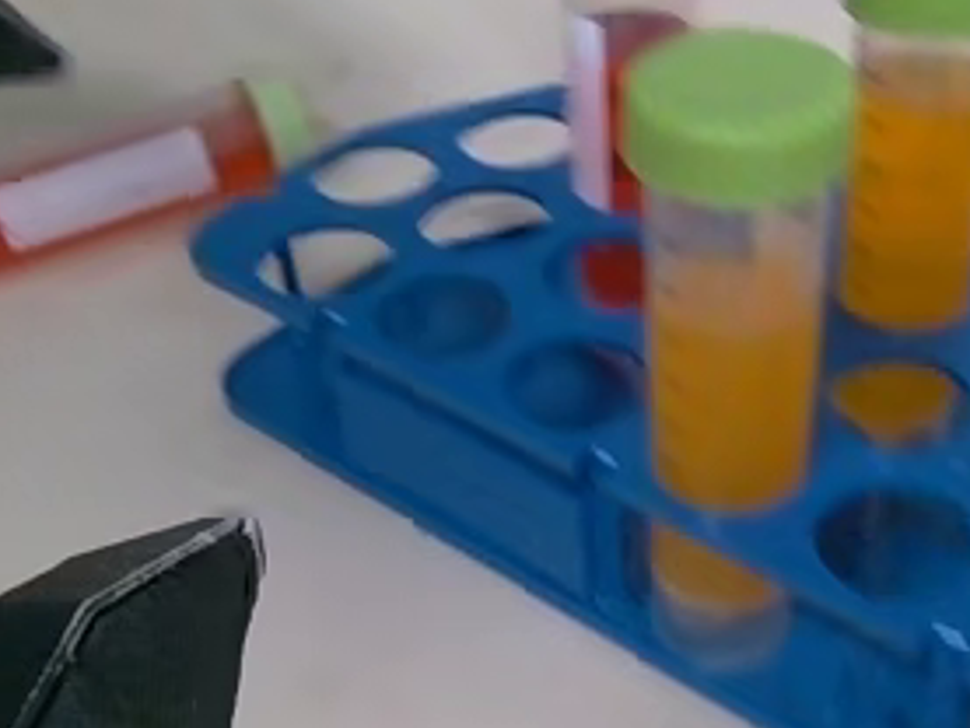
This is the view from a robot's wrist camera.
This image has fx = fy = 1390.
- Looking at the green cap at pixel (733, 113), how wide is it in millimeters?
- approx. 32 millimetres
- Tell which is farther away: the blue rack at pixel (453, 383) or the green cap at pixel (733, 113).
- the blue rack
